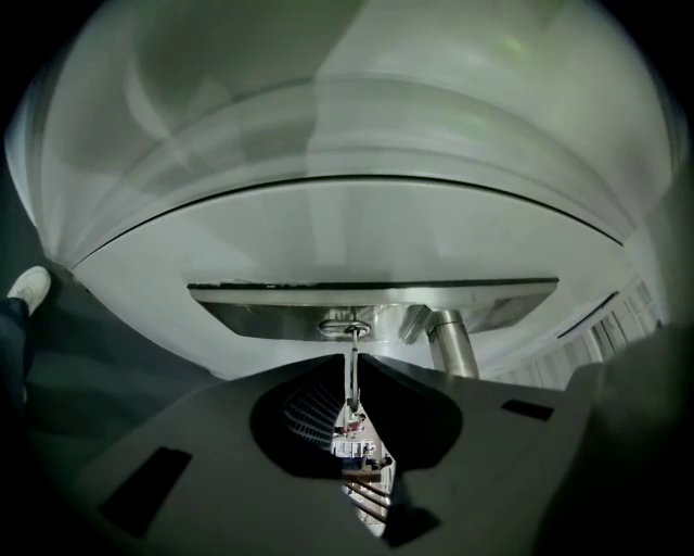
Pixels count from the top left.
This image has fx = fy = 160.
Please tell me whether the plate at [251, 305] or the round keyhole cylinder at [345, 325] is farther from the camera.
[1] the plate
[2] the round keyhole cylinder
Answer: 2
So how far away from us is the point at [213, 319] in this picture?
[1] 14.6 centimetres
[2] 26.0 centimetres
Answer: 1
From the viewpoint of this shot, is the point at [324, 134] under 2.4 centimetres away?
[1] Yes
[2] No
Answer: 2
